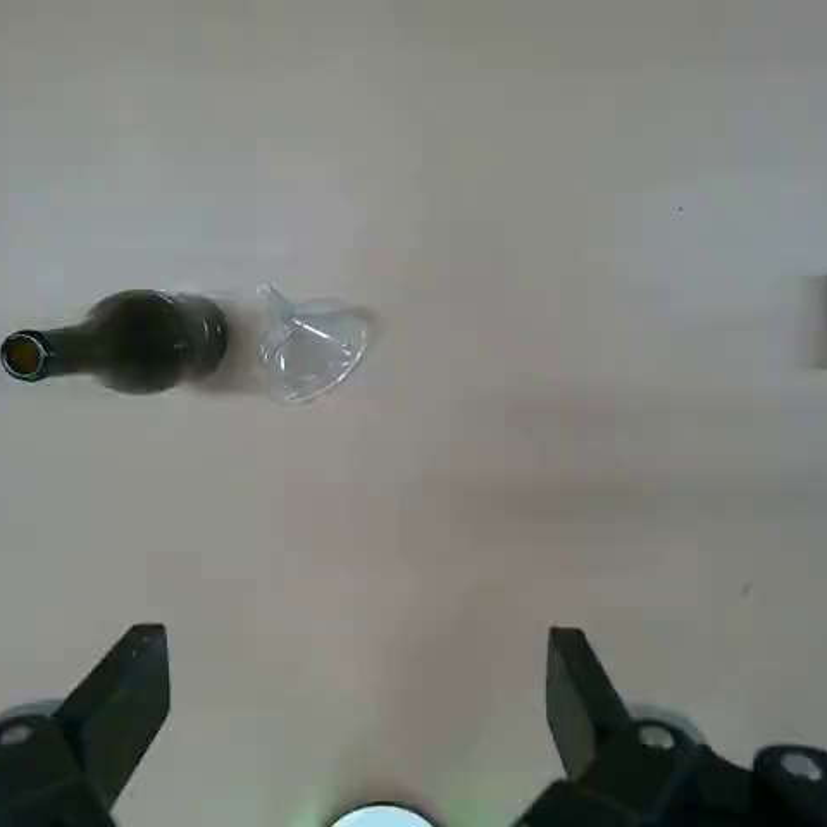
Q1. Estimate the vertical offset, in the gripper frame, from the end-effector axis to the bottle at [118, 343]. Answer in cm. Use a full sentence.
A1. The TCP, moving up or down in the gripper frame to center on the bottle at [118, 343], needs to go 6.6 centimeters up.

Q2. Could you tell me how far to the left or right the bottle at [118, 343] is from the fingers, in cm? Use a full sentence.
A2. Laterally, the bottle at [118, 343] lies away from the gripper tips by 19.5 centimeters to the left.

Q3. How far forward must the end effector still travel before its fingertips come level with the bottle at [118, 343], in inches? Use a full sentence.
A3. The gripper's remaining advance to be level with the bottle at [118, 343] is 12.8 inches.

